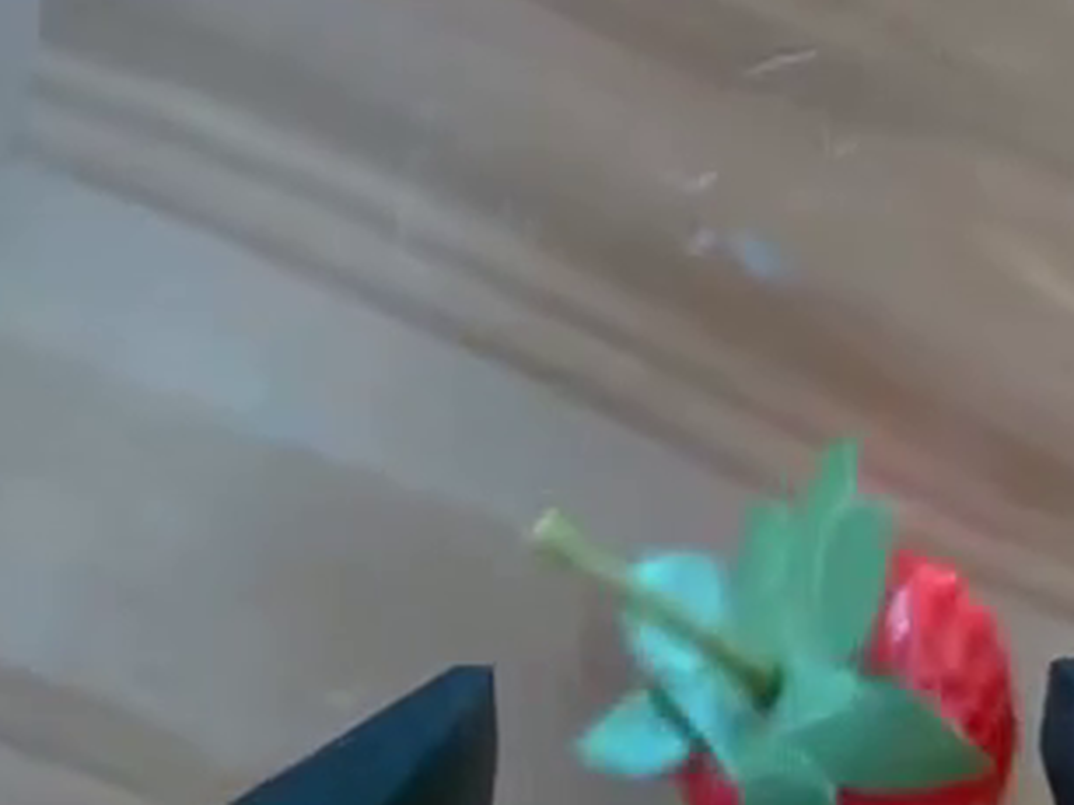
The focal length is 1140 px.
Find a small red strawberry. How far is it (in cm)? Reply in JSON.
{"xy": [820, 715], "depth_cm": 10.1}
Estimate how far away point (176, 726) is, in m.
0.122
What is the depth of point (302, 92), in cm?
10.9
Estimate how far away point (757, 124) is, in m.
0.108
